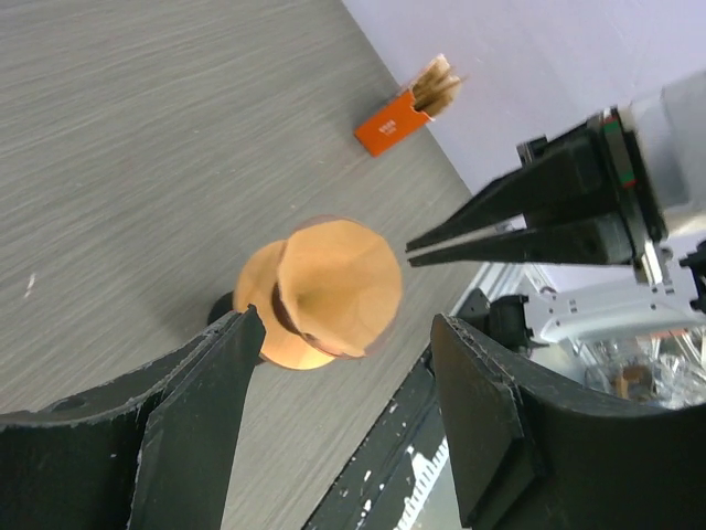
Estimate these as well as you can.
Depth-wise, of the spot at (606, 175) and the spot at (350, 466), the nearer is the spot at (606, 175).
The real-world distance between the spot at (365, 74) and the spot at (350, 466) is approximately 25.0 inches.
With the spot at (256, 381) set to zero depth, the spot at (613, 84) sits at 6.5 inches.
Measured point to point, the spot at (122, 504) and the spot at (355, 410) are 20.5 inches apart.
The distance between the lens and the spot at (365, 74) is 30.2 inches.
